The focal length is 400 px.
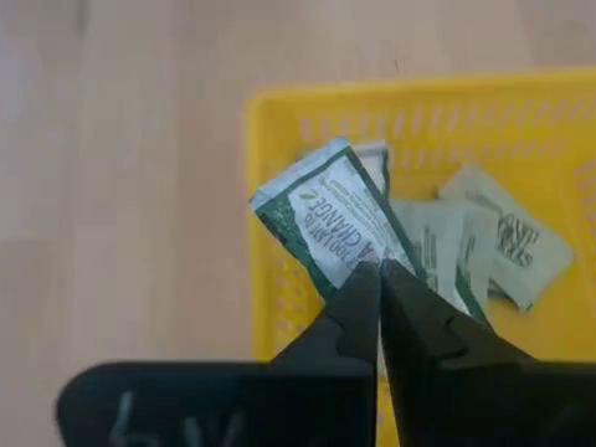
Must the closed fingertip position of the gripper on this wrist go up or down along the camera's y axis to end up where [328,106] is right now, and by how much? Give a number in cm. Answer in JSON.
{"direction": "up", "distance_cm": 5.9}

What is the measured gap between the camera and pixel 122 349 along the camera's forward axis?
16.9cm

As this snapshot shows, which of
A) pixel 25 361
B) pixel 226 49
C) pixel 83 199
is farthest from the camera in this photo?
pixel 226 49

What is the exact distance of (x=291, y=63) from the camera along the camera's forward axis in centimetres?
21.0

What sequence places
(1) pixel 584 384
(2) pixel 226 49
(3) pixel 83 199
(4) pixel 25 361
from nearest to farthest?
1. (1) pixel 584 384
2. (4) pixel 25 361
3. (3) pixel 83 199
4. (2) pixel 226 49

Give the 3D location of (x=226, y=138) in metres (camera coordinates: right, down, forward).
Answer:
(-0.034, -0.041, 0.198)

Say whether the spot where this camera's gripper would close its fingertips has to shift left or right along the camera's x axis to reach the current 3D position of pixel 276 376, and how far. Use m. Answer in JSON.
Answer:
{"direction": "left", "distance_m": 0.022}

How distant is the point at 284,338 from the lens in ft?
0.417

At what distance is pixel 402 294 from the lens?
0.274 ft

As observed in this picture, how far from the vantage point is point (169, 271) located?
0.585ft

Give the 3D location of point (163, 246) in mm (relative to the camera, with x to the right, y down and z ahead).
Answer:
(-59, 10, 182)

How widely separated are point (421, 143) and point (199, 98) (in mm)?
114

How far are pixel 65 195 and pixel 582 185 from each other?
23.4 centimetres

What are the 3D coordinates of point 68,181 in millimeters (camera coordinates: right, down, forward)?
(-105, -19, 195)

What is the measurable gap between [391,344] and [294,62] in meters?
0.168

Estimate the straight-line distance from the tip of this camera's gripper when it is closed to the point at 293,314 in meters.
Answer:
0.041

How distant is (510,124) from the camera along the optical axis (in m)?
0.153

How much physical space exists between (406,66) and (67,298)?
7.62 inches

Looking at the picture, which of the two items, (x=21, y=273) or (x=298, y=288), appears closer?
(x=298, y=288)

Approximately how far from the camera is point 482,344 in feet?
0.205

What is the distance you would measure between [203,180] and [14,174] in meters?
0.088

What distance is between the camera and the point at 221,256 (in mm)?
179

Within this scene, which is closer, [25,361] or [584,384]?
[584,384]

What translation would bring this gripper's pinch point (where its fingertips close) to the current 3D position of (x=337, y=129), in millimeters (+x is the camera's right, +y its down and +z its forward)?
(-6, -54, 42)

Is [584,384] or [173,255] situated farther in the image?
[173,255]

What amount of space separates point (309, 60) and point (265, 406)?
0.666ft

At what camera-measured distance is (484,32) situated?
0.210 meters
